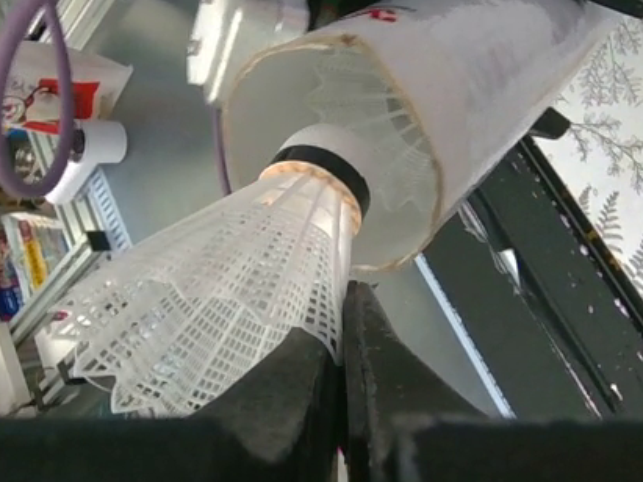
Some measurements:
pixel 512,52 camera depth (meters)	0.203
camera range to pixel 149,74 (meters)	0.812
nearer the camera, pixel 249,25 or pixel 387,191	pixel 387,191
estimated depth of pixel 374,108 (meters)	0.166
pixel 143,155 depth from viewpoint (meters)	0.826
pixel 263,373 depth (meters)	0.092
